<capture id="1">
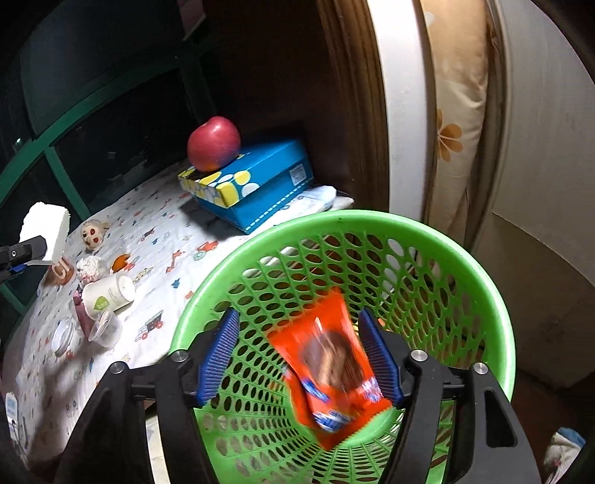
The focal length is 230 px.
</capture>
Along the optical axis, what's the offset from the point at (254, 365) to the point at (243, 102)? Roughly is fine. 0.13 m
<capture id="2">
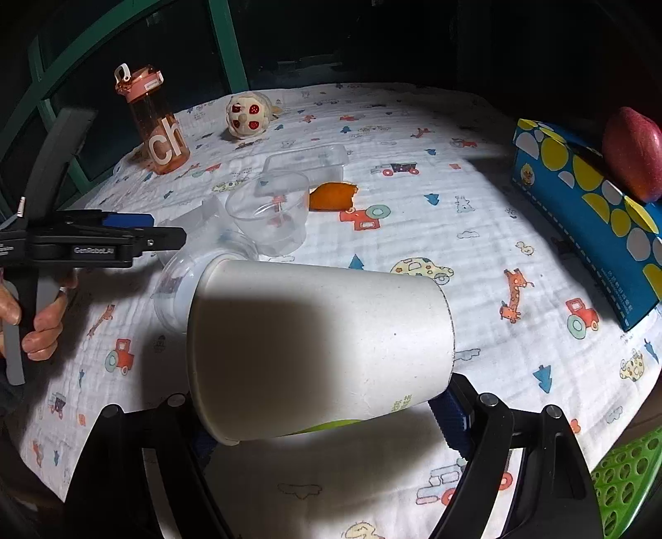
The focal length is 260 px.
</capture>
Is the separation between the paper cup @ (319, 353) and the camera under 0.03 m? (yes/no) no
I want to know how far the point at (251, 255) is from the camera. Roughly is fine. 0.20 m
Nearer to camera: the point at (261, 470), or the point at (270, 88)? the point at (261, 470)
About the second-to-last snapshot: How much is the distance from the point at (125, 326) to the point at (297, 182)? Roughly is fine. 0.36 m
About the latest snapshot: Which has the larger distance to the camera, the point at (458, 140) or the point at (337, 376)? the point at (458, 140)
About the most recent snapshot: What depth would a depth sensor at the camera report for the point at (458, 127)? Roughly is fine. 0.33 m
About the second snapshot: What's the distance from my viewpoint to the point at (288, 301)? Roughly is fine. 0.07 m
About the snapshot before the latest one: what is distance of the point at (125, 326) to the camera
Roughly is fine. 0.26 m
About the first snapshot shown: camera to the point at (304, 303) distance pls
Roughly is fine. 0.30 m
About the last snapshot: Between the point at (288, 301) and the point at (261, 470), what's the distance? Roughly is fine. 0.10 m
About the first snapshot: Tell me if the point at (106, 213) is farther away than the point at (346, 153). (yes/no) yes
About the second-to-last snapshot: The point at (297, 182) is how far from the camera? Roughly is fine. 0.35 m
